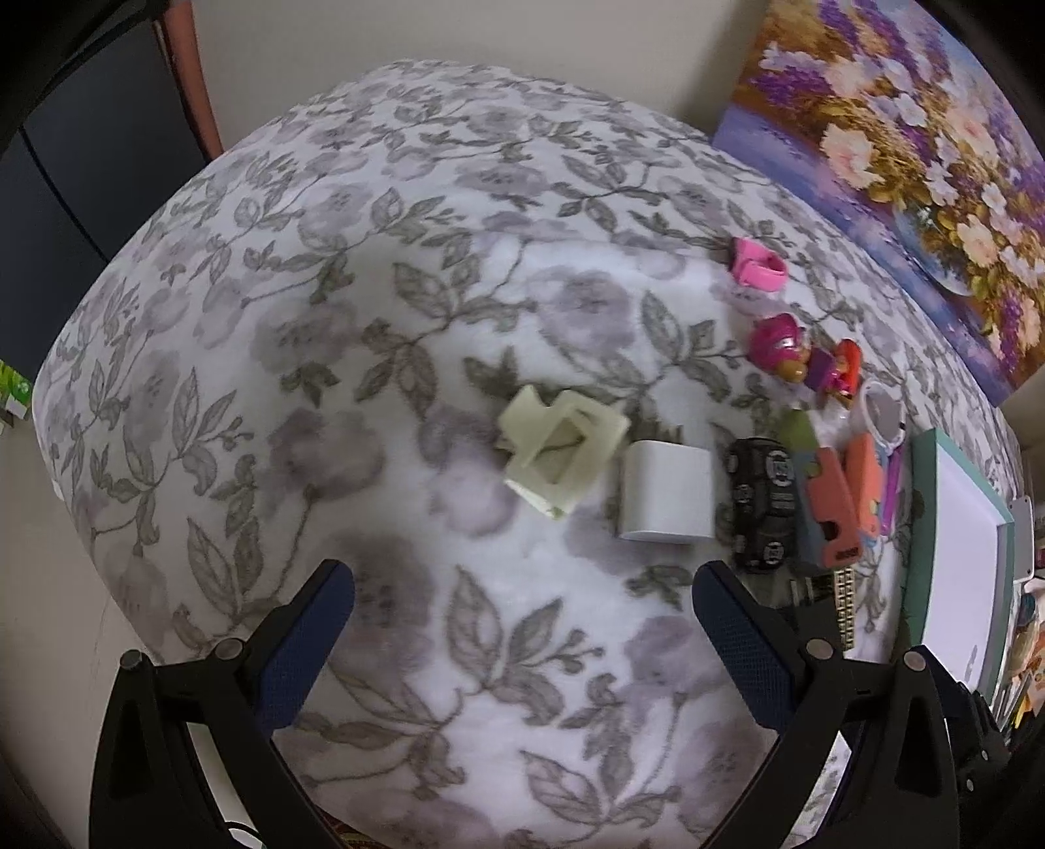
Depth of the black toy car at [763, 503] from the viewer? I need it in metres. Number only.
0.170
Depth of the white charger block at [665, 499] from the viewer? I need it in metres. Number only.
0.164
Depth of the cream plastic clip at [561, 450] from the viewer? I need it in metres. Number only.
0.174
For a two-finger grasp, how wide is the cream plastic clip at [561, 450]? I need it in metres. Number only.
0.049
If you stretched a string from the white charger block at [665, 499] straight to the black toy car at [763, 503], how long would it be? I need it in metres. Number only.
0.057
